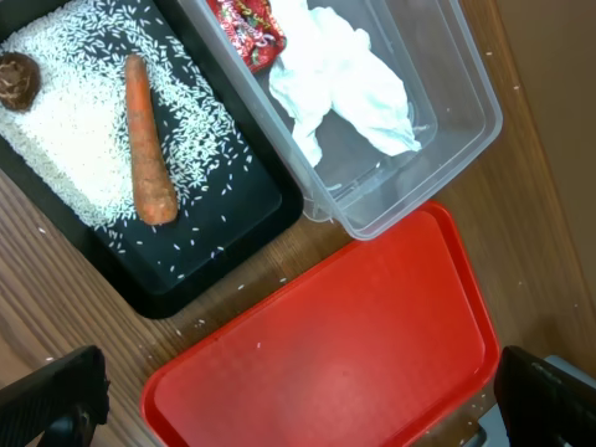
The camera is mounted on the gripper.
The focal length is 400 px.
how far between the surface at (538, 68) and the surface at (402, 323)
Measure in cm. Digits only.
34.5
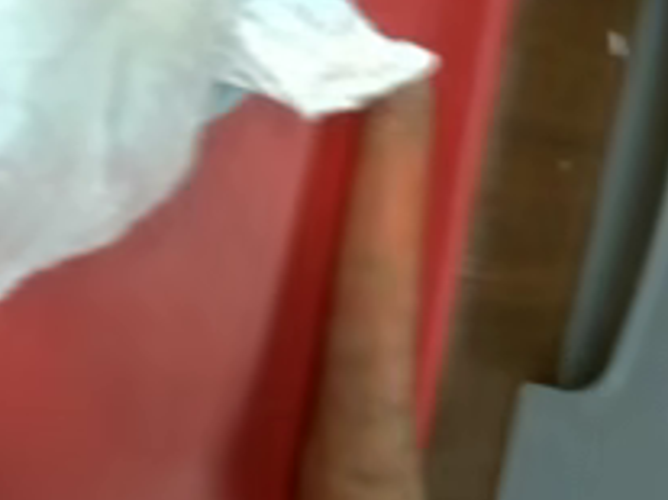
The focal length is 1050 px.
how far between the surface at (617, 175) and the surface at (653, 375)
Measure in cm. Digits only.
6.8
